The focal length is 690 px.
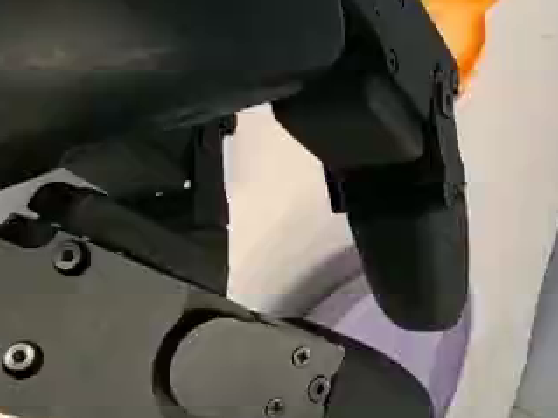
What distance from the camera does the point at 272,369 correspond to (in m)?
0.105

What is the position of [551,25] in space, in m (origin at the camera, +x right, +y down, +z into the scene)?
(0.156, -0.106, 0.385)

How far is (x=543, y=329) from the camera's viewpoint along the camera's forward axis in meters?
0.592

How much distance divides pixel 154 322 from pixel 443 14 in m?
0.158

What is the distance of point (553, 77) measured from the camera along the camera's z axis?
1.375 ft

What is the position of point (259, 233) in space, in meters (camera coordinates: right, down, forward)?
(-0.006, 0.009, 0.252)

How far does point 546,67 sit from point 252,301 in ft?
0.823

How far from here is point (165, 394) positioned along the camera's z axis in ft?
0.317

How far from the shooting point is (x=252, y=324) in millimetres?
101

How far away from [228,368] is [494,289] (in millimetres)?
408

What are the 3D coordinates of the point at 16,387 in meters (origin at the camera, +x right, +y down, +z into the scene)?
(-0.031, 0.021, 0.084)

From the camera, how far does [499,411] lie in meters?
0.605

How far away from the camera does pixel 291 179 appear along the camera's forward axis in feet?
0.841

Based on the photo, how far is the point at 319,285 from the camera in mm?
295

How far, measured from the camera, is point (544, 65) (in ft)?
1.307
